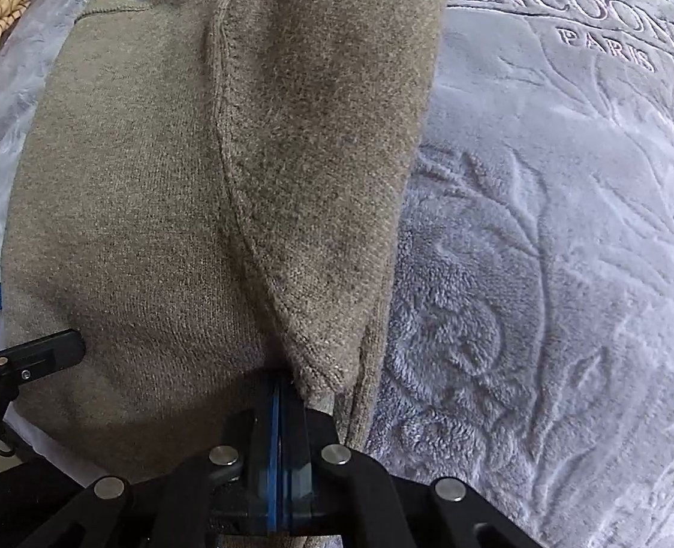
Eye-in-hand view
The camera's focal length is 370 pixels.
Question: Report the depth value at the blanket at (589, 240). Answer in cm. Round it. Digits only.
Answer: 9

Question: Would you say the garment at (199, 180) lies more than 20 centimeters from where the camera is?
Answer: No.

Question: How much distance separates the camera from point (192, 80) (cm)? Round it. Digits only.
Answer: 13

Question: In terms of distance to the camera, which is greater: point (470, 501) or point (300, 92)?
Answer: point (300, 92)

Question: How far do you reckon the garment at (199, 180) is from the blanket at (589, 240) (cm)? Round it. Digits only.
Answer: 13

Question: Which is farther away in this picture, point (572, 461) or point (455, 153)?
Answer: point (455, 153)

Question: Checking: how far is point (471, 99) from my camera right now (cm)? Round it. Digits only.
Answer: 12

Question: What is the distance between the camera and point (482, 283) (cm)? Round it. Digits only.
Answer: 10

